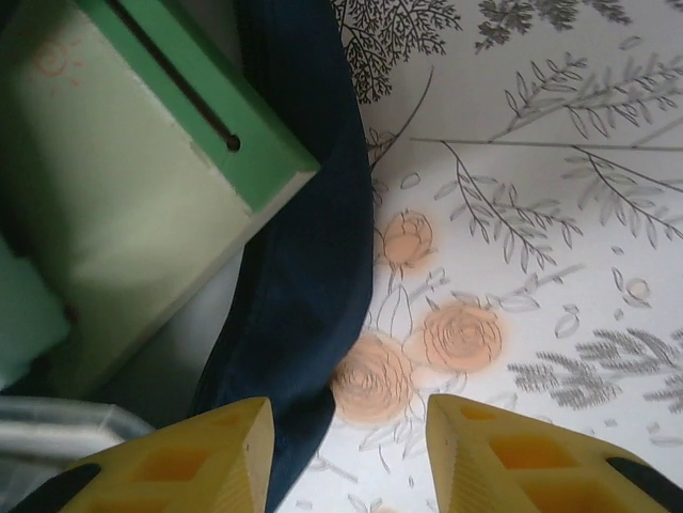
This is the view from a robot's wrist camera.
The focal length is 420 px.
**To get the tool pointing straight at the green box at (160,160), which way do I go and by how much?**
Left: 2.0 in, then up: 1.9 in

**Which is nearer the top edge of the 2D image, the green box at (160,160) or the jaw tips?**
The green box at (160,160)

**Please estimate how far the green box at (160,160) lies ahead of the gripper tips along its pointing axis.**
Approximately 1.8 in

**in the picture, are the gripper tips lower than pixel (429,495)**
No

